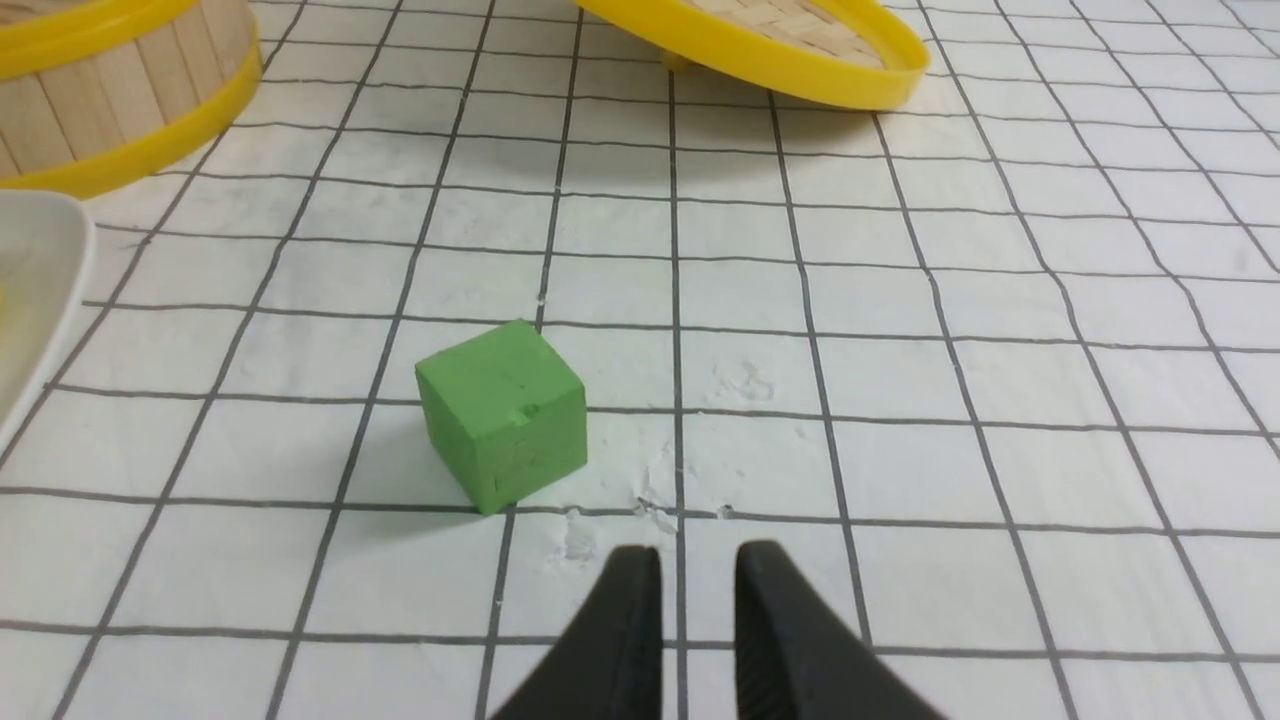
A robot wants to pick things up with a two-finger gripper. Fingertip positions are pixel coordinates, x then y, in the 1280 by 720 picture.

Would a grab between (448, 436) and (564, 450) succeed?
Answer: No

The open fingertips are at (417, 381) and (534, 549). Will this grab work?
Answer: Yes

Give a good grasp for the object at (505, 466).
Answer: [[366, 423], [647, 464]]

